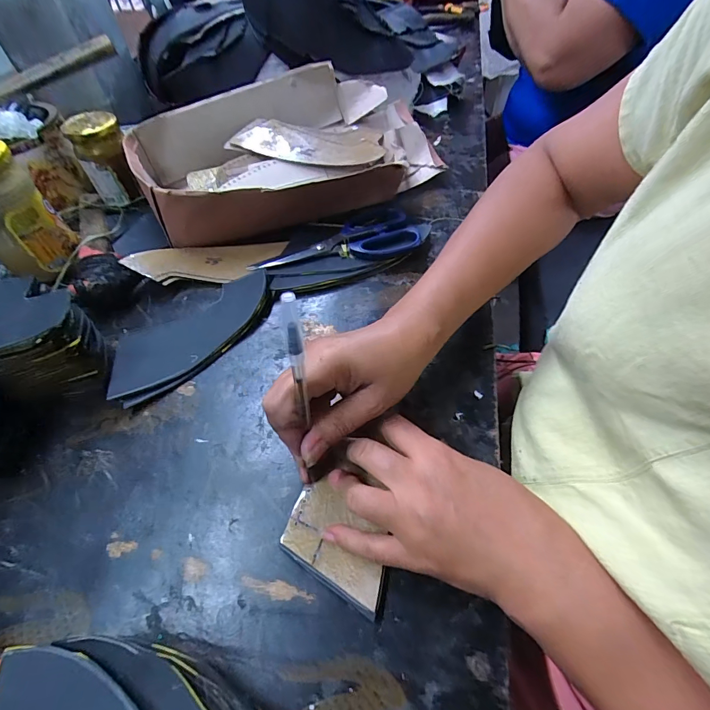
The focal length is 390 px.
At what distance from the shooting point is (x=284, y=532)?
0.268 metres

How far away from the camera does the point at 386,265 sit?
16.81 inches

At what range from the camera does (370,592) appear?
9.51 inches

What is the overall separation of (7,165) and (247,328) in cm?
27.2

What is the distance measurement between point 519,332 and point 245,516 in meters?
0.541

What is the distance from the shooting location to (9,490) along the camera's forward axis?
11.85 inches

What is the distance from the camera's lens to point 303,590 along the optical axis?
0.825 ft

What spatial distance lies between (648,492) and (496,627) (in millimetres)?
121

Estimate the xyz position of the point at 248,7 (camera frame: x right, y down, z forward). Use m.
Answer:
(-0.156, -0.513, 0.575)

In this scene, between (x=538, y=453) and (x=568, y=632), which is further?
(x=538, y=453)

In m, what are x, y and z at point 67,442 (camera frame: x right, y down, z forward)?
(-0.238, 0.073, 0.322)

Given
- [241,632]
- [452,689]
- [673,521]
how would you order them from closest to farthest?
1. [673,521]
2. [452,689]
3. [241,632]

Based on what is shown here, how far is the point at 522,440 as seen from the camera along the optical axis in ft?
0.991

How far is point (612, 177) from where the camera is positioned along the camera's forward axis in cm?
32.0

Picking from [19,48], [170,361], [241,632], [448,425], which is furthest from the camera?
[19,48]

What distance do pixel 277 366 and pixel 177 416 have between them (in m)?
0.094

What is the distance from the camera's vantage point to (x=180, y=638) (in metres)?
0.243

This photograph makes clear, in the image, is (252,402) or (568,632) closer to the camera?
(568,632)

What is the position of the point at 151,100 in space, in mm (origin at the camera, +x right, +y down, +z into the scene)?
(-356, -444, 680)

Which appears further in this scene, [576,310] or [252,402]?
[252,402]

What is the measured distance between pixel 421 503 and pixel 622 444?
11.3 centimetres

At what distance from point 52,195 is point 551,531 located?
0.627 metres

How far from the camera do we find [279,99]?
0.514 meters
